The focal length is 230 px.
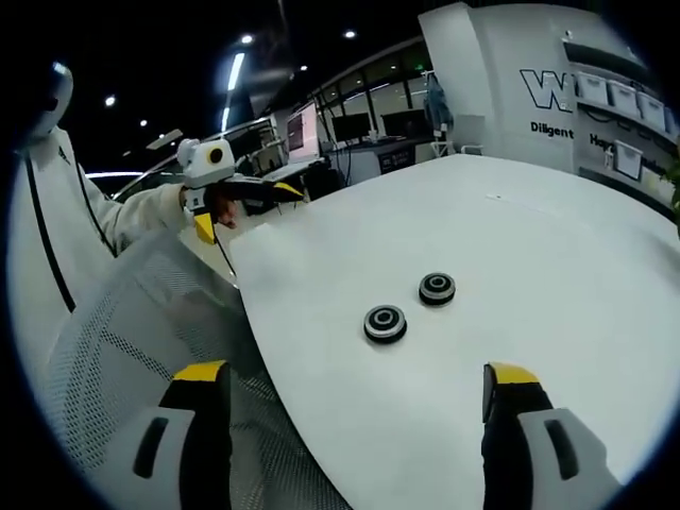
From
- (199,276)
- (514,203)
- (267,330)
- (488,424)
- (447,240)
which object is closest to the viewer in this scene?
(488,424)

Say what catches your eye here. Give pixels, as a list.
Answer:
- white wall (490, 64)

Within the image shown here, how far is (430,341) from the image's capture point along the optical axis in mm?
206

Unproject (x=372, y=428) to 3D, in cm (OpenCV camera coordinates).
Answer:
(1.8, 13.6, 14.6)

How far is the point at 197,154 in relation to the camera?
0.749 feet

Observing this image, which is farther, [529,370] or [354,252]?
[354,252]

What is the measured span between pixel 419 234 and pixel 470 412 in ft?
1.011

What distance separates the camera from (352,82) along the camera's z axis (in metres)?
3.518

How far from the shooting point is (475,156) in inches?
36.36

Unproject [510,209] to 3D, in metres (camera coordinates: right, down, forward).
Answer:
(0.349, -0.113, 0.392)

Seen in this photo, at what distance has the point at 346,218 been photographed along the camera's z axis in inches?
20.63

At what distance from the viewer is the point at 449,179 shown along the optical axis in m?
0.640

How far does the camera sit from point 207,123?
361.8 cm

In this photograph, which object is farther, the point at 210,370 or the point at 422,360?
the point at 422,360

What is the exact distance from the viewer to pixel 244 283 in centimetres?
38.5

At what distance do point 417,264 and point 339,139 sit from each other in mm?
2697

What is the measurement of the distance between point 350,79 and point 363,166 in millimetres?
2973

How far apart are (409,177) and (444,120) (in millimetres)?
1909
